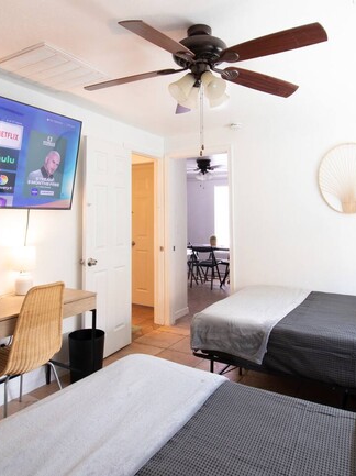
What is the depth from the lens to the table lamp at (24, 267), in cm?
261.7
